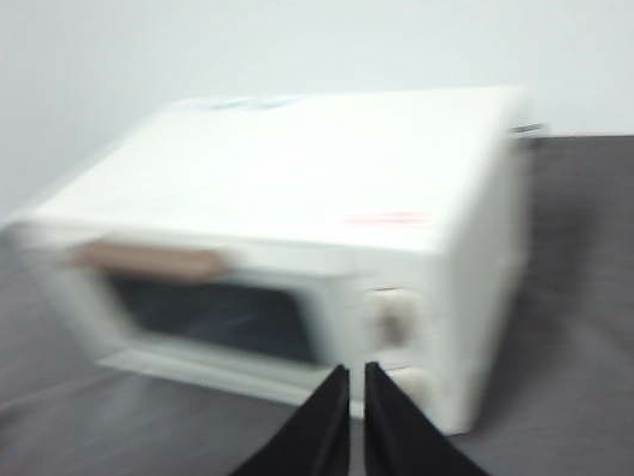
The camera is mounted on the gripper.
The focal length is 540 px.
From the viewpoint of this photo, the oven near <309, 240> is 33 cm away.
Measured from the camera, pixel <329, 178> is 38 cm away.
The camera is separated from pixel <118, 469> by 48 cm.
